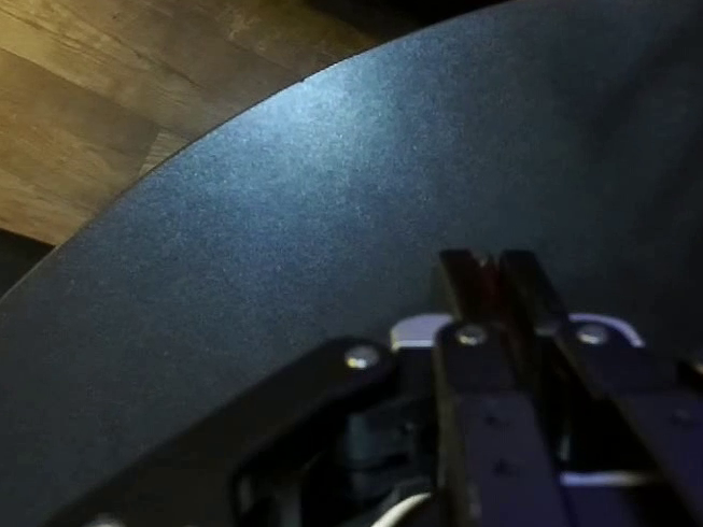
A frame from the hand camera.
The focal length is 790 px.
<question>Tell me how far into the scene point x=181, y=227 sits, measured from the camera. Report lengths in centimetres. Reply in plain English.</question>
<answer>The estimated depth of point x=181, y=227 from the camera is 35.7 centimetres.</answer>
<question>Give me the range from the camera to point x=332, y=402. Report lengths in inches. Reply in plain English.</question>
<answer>Point x=332, y=402 is at a depth of 4.4 inches.</answer>
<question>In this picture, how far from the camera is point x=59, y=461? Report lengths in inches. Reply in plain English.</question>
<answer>The camera sees point x=59, y=461 at a depth of 13.9 inches.</answer>
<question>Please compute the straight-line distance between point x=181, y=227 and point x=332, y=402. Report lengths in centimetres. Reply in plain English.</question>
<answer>Point x=332, y=402 lies at a distance from point x=181, y=227 of about 25.8 centimetres.</answer>
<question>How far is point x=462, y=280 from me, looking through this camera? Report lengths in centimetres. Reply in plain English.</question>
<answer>Looking through the camera, point x=462, y=280 is about 15.3 centimetres away.</answer>
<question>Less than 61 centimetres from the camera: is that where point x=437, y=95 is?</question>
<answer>yes</answer>
